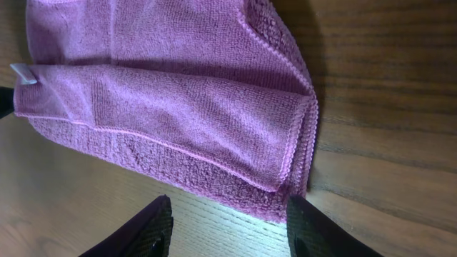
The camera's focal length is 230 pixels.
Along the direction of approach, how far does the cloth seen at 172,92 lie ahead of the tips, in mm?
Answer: The cloth seen at 172,92 is 78 millimetres ahead.
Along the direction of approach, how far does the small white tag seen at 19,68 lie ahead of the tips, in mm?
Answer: The small white tag seen at 19,68 is 169 millimetres ahead.
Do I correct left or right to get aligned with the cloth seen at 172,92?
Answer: It's left for the cloth seen at 172,92.
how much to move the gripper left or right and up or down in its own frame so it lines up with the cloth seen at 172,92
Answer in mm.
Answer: To line the gripper up with the cloth seen at 172,92 in its own frame, it should move 36 millimetres left and 28 millimetres up.
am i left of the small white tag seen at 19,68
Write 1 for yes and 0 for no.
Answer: 0
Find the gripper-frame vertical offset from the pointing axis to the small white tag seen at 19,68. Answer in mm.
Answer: In the gripper's own frame, the vertical correction needed to align with the small white tag seen at 19,68 is 28 millimetres up.
